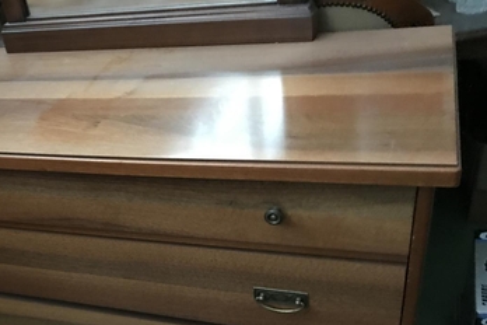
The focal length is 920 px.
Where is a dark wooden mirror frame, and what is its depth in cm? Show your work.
Position in the image: (158, 25)
Endpoints: (2, 34), (315, 20)
Span in the image = √((315 - 2)² + (34 - 20)²) = 313 px
Actual span ≈ 64.9 cm
Depth = focal length · actual span / span in the image = 920 · 64.9 / 313 = 190.8 cm
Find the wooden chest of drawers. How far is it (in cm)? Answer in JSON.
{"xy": [170, 241], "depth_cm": 170.0}
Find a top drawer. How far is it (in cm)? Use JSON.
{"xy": [146, 208], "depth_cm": 166.6}
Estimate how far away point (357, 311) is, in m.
1.650
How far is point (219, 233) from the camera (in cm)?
164.0
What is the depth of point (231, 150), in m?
1.549
